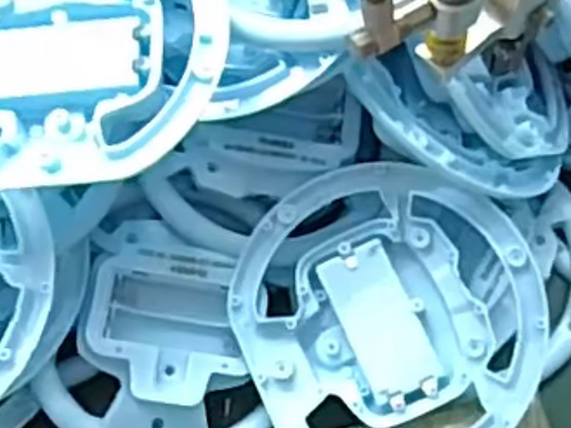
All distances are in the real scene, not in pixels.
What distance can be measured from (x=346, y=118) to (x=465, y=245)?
63mm

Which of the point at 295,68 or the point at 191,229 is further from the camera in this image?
the point at 191,229

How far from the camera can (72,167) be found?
0.282 metres

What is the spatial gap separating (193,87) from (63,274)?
0.309 ft

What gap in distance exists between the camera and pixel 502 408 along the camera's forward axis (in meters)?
0.321

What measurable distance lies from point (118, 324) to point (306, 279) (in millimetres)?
66

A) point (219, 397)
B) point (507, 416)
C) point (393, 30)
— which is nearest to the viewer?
point (393, 30)

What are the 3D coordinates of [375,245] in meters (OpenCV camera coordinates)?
(0.032, 0.011, 0.341)

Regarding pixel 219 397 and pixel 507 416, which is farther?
pixel 219 397

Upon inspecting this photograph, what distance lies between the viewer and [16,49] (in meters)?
0.304

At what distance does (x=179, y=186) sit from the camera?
0.354 metres

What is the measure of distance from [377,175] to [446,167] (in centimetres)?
3.3

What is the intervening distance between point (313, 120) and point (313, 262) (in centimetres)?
5.3

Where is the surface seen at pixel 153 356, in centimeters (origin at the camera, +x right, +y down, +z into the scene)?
(-4.4, 4.7, 33.1)

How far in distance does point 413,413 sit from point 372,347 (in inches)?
1.00

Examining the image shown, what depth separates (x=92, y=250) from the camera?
0.344 m

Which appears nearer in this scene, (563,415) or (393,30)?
(393,30)

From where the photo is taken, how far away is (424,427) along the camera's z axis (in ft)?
1.085

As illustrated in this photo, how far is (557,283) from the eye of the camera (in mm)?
372

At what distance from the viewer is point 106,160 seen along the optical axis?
282mm

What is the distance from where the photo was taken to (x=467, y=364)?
33.0 centimetres

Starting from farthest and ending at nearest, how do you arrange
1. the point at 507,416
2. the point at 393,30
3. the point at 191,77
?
the point at 507,416
the point at 191,77
the point at 393,30

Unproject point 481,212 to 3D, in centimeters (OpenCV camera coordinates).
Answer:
(6.7, -0.1, 33.1)
